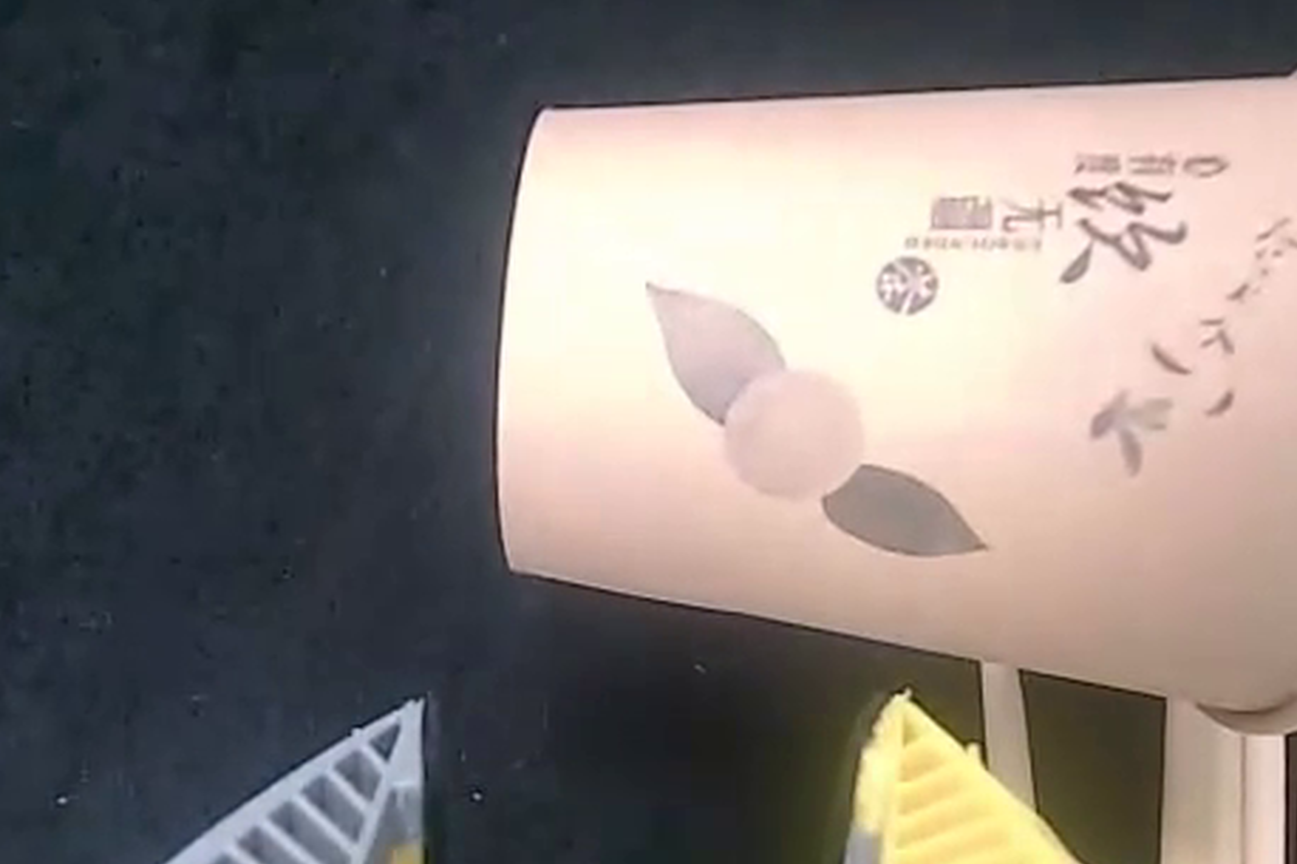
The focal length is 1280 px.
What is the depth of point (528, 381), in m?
0.125
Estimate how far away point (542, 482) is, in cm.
13.0
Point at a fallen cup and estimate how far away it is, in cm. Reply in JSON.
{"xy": [972, 409], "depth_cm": 11.6}
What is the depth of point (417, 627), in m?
0.177
